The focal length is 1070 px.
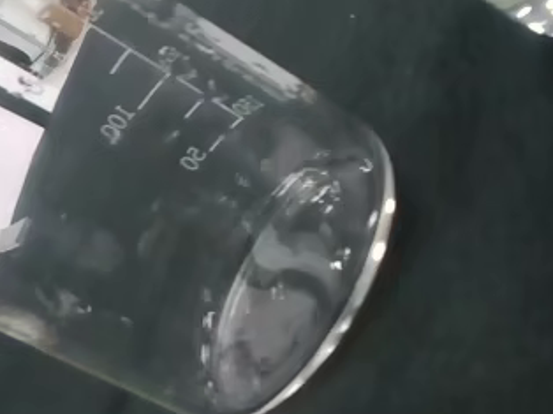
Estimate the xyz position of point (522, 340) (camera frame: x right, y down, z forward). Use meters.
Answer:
(0.031, 0.017, 0.135)

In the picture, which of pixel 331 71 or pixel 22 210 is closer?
pixel 22 210

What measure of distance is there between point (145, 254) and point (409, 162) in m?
0.05

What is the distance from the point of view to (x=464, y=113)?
179 millimetres

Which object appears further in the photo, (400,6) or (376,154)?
(400,6)

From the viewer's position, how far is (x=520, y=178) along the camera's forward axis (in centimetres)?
15.5

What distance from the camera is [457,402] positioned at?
0.14 metres

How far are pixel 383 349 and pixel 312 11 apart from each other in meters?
0.13

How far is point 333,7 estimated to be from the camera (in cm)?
25.8

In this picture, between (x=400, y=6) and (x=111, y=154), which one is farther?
(x=400, y=6)

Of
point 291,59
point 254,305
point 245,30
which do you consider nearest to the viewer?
point 254,305

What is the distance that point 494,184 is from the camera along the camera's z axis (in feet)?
0.53

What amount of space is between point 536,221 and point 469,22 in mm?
59

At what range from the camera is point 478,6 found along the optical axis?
194mm

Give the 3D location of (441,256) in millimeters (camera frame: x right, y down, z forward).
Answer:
(25, 7, 162)

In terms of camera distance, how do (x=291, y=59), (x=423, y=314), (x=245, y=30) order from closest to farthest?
1. (x=423, y=314)
2. (x=291, y=59)
3. (x=245, y=30)

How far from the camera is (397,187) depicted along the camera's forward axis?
0.18 metres

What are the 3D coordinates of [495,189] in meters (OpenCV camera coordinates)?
(0.032, -0.003, 0.159)

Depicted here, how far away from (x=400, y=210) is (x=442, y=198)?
0.037 feet

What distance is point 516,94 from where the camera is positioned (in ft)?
0.55

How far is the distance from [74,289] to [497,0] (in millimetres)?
76

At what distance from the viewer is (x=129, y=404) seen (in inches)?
9.40
